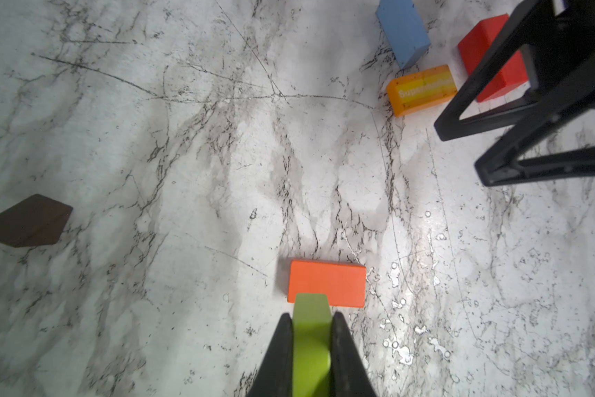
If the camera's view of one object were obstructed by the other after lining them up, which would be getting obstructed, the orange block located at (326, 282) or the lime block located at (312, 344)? the orange block
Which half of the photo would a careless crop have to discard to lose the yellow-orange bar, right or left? right
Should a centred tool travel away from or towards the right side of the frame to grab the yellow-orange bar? towards
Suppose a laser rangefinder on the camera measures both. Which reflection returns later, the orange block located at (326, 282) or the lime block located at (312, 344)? the orange block
